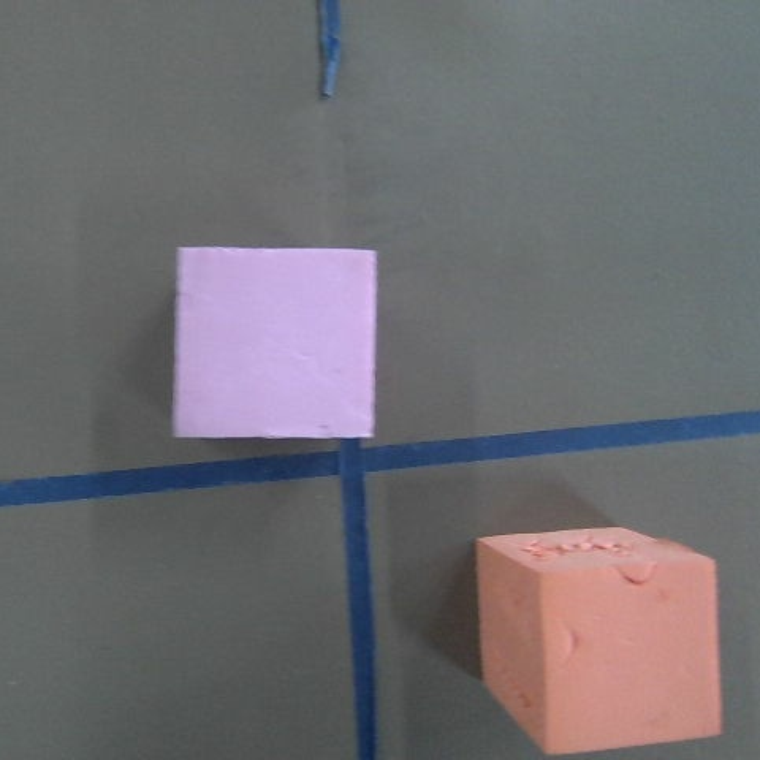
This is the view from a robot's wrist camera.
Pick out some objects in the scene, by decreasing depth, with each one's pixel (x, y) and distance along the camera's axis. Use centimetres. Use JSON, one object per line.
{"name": "pink cube", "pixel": [592, 638], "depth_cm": 23.8}
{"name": "pink cube", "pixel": [271, 342], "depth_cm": 22.8}

